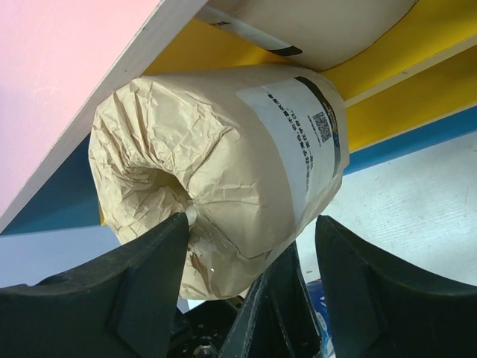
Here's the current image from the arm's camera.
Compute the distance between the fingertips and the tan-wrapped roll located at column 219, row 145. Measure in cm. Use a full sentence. Measured from the fingertips, the tan-wrapped roll located at column 219, row 145 is 5.1 centimetres away.
